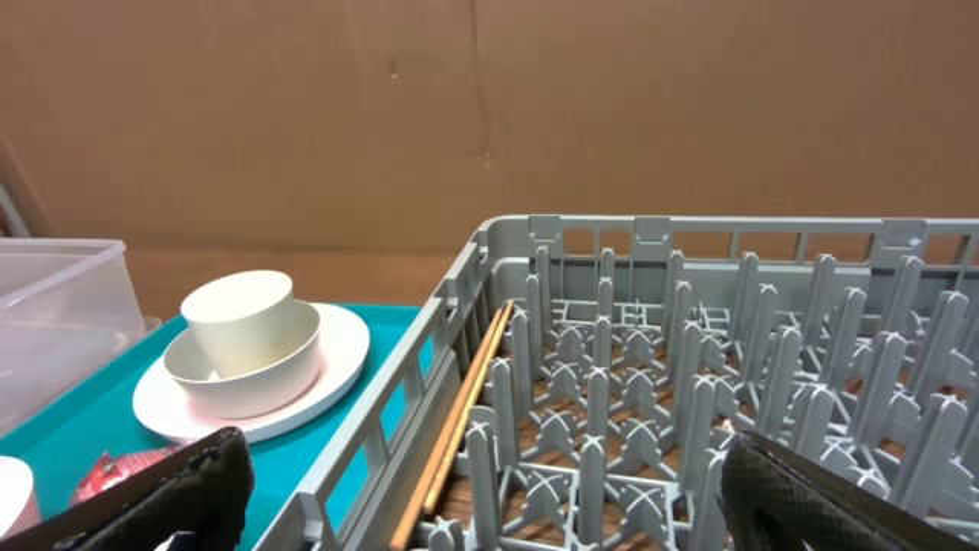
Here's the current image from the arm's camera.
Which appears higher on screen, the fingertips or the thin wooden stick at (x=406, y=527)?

The fingertips

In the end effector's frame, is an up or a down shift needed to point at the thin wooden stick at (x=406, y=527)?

Down

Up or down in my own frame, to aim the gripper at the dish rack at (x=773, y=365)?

Down

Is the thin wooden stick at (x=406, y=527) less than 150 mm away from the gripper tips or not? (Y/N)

N

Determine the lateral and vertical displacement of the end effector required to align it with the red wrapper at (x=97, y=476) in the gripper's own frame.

Left: 24.4 cm; down: 17.3 cm

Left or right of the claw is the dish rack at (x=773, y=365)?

Right

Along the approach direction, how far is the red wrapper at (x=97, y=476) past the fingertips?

15.4 cm

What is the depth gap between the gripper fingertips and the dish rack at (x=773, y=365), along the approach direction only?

17.4 cm

